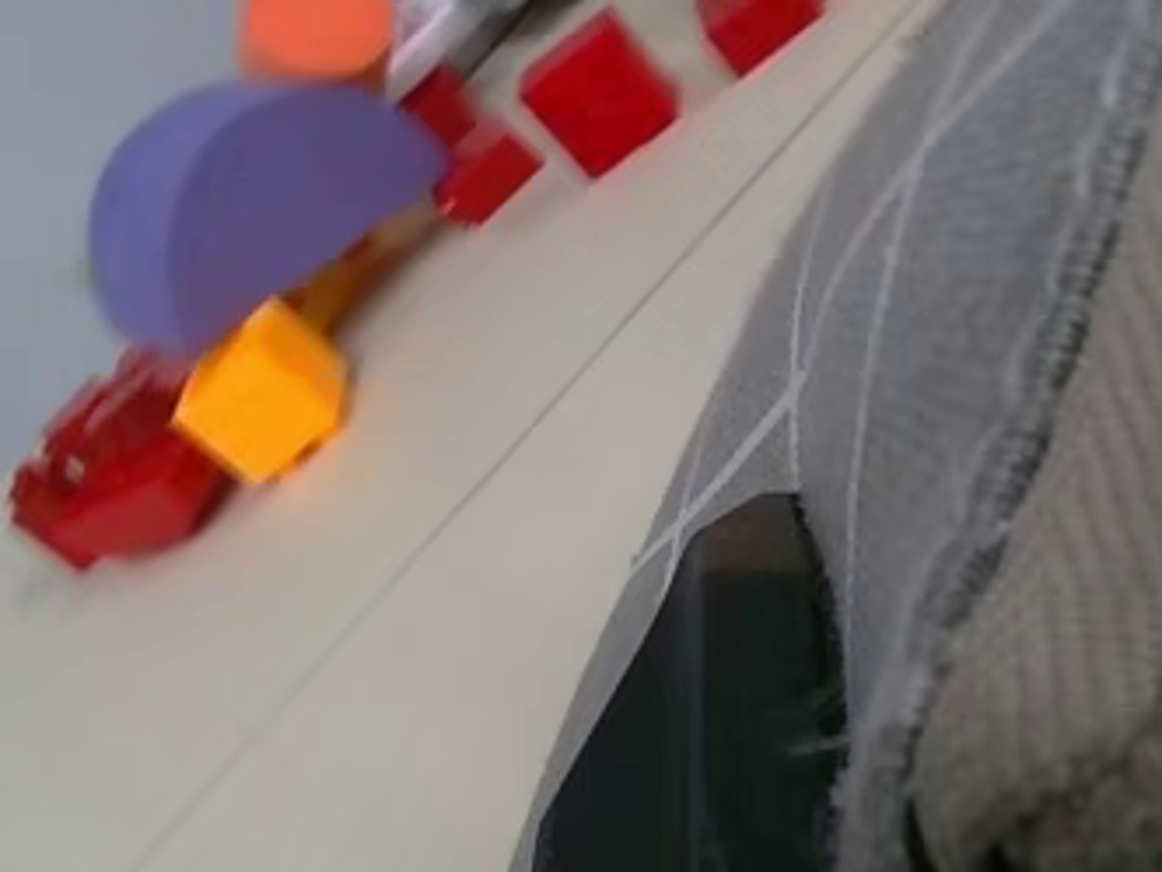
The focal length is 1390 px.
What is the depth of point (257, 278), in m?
0.379
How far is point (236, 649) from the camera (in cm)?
31.8
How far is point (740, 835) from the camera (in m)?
0.063
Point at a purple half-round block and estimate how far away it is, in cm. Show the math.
Position in the image: (246, 183)
Edge pixels: (96, 287), (374, 99)
Apparent size = sqrt((374 - 96)**2 + (287 - 99)**2) = 336 px
Physical size ~ 9.3 cm
Depth = focal length * physical size / apparent size = 1390 * 9.3 / 336 = 38.5 cm
